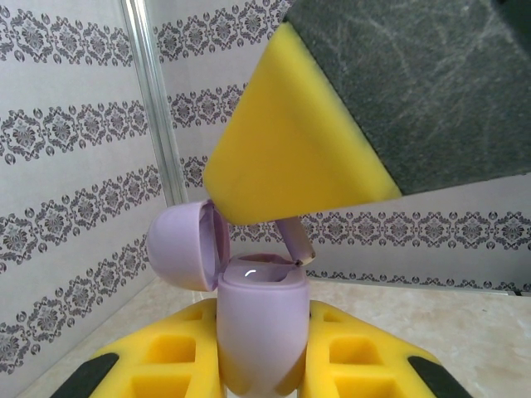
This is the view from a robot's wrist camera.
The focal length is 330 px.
A grasp on the lid at x=187, y=242 requires a jaw opening of about 2.4 cm.
The lid at x=187, y=242 lies at roughly 7.9 cm from the camera.
